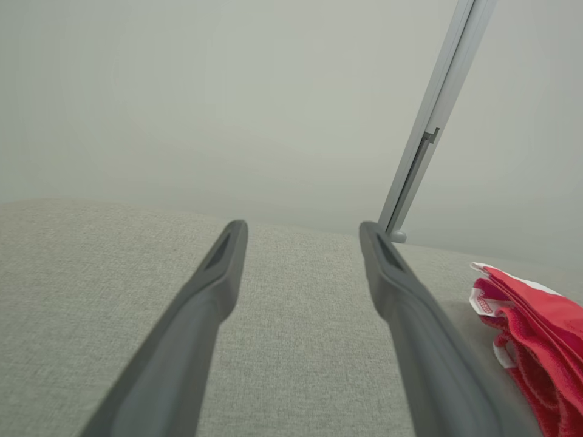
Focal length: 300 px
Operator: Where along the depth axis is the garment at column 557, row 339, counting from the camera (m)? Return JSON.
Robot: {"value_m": 0.20}
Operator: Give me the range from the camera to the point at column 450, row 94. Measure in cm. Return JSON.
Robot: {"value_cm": 59}
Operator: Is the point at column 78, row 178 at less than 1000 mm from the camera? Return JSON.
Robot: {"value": true}
